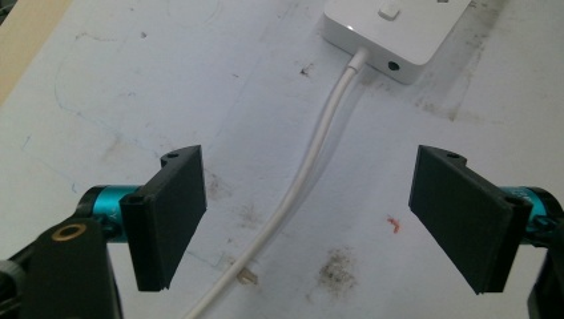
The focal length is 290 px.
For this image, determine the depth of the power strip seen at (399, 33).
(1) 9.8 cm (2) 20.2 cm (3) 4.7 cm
(2) 20.2 cm
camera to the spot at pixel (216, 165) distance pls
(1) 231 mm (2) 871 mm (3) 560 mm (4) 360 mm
(1) 231 mm
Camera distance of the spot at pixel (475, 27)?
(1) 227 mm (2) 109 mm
(1) 227 mm
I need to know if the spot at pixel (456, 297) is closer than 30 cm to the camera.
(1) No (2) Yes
(2) Yes
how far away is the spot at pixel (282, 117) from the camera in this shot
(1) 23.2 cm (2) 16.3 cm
(1) 23.2 cm
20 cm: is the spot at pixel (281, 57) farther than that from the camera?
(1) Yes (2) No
(1) Yes
